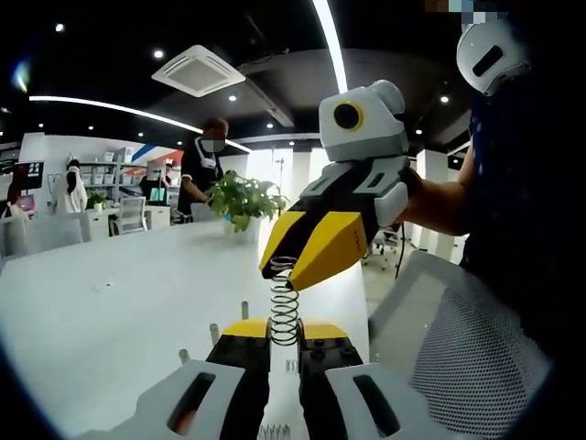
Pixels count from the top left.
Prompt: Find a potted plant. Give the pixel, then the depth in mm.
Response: 243,200, 810mm

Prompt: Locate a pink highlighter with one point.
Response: pink highlighter not visible

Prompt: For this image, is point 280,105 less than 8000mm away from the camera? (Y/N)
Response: Y

